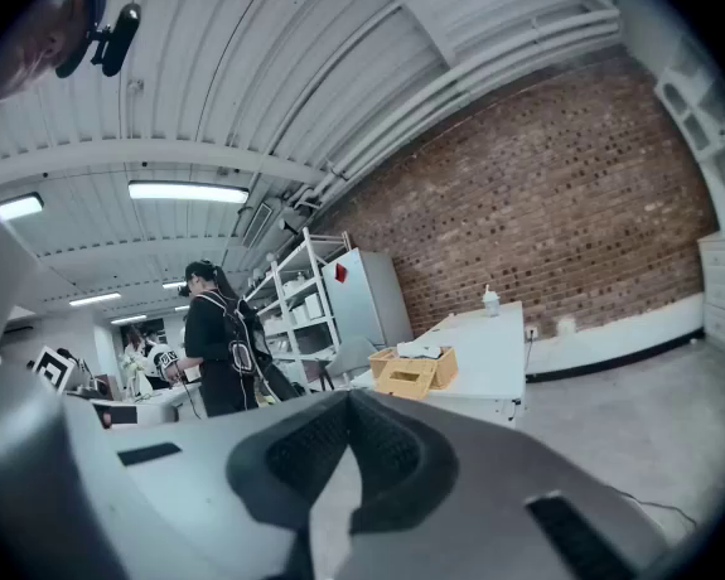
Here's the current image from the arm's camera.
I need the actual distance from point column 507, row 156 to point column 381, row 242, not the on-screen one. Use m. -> 1.50 meters
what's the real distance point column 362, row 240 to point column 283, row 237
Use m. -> 1.65 meters
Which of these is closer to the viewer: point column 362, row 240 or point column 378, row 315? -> point column 378, row 315
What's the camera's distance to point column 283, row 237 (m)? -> 3.15 meters
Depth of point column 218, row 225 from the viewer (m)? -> 2.54 meters
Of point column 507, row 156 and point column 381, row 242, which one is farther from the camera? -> point column 381, row 242
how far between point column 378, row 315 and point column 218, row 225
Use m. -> 2.95 meters
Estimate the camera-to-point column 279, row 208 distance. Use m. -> 2.46 meters
